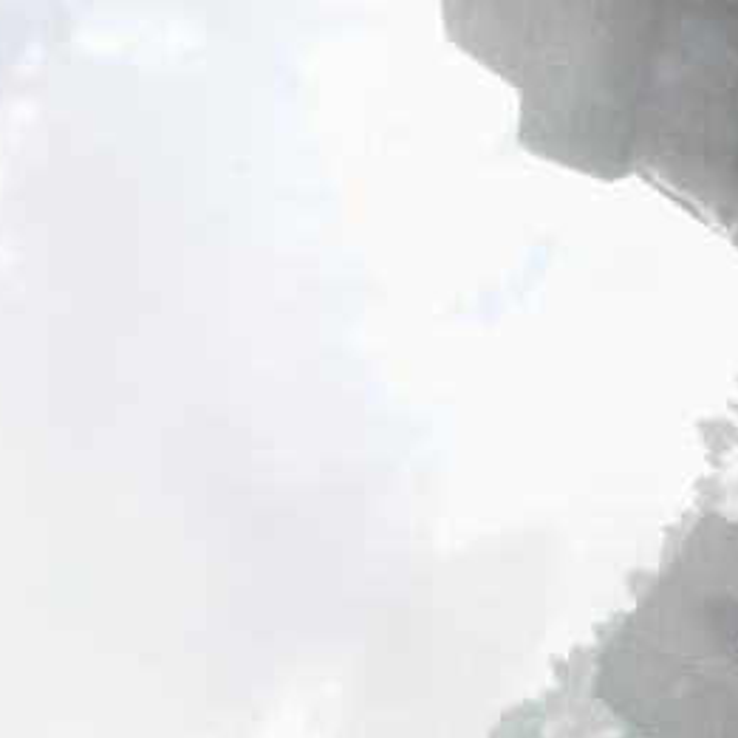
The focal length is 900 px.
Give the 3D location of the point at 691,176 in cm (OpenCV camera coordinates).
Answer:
(108, -63, 349)

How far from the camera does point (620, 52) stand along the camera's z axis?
3.43 metres

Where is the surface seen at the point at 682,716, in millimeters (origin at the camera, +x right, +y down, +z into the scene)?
(9122, 10649, 27913)

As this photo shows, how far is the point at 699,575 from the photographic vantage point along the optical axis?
29.5 meters

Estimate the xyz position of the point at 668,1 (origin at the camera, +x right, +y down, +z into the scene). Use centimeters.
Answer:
(92, -115, 328)

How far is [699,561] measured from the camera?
29.8 meters

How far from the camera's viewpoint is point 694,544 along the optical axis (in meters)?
30.1

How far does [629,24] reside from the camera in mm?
3345

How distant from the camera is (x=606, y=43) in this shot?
3.44 metres

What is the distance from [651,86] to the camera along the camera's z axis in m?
3.48

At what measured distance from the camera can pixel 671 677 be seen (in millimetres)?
27597

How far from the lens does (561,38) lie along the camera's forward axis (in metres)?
3.53
